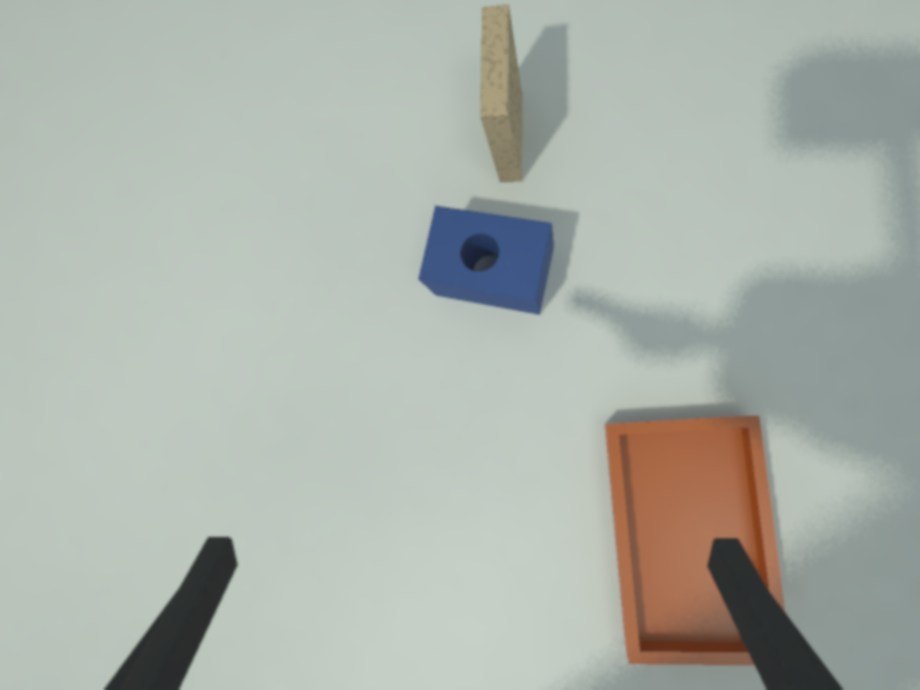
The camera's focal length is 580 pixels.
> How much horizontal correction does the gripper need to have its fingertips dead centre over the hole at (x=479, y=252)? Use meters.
0.116 meters
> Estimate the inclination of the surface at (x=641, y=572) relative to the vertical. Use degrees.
90 deg
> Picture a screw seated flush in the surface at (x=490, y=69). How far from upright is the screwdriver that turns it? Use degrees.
0 deg
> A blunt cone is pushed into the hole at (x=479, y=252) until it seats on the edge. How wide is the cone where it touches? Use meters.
0.020 meters
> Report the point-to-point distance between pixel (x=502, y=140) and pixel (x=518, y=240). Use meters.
0.051 meters
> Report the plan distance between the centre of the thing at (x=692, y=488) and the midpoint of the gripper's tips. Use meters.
0.085 meters
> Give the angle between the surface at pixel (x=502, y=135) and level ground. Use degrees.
90 deg
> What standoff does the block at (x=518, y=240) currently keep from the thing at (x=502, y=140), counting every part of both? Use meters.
0.033 meters
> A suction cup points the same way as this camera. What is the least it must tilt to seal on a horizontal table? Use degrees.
13 deg
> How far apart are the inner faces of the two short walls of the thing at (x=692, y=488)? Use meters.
0.104 meters
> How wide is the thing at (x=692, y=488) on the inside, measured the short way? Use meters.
0.062 meters
